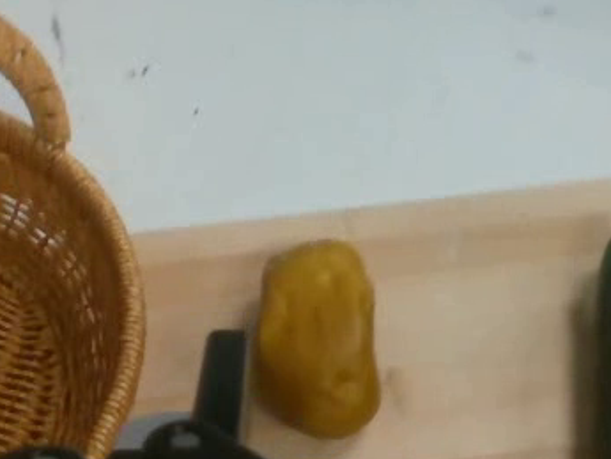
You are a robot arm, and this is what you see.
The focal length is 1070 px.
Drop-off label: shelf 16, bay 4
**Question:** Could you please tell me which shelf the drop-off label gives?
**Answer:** The label gives shelf 16.

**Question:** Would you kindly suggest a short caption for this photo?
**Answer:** Potato beside a wicker basket

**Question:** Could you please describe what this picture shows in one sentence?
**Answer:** A yellowish-brown potato rests on a light wooden surface next to a woven basket, with part of a dark gripper at the bottom edge.

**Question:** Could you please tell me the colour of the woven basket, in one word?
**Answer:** Brown

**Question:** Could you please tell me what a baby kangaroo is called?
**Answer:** A joey

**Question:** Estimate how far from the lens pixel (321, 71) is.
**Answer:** 0.622 meters

